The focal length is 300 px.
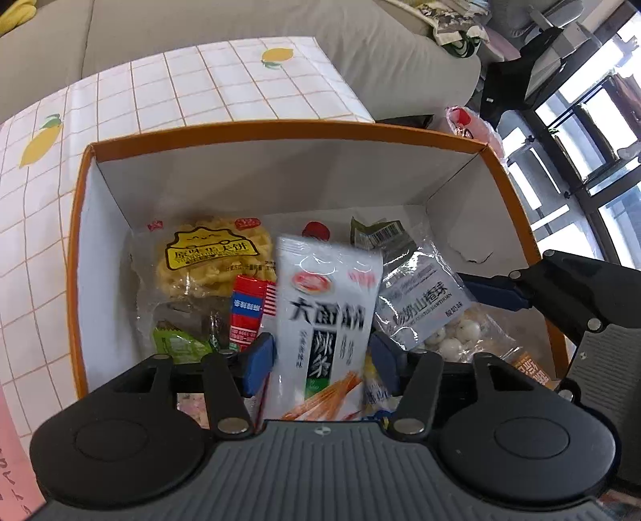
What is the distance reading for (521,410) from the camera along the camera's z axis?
5.6 cm

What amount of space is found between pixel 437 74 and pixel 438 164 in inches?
23.96

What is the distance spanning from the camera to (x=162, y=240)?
18.3 cm

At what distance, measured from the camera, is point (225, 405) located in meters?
0.067

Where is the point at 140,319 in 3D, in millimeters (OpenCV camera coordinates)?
(-123, 35, 173)

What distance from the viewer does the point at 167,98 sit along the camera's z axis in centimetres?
26.6

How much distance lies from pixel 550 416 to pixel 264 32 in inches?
21.49

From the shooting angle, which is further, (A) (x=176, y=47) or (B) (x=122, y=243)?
(A) (x=176, y=47)

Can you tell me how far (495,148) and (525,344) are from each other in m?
0.773

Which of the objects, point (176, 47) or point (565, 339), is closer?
point (565, 339)

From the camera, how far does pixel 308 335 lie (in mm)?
141

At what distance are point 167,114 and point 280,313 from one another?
265 millimetres

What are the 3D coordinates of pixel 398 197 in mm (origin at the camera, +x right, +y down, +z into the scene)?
(75, -69, 278)

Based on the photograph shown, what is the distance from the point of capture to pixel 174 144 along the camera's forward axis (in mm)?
135

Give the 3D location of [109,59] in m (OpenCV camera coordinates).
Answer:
(-0.309, -0.304, 0.268)

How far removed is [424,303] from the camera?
0.170 metres

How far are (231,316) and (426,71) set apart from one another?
754mm

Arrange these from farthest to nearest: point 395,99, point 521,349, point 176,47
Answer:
1. point 395,99
2. point 176,47
3. point 521,349

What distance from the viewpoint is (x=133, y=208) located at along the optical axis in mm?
173

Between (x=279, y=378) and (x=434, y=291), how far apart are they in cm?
10.4

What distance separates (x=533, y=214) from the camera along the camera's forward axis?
1472mm

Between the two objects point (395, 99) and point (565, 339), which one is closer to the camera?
point (565, 339)

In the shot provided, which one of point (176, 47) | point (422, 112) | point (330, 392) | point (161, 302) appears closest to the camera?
point (330, 392)
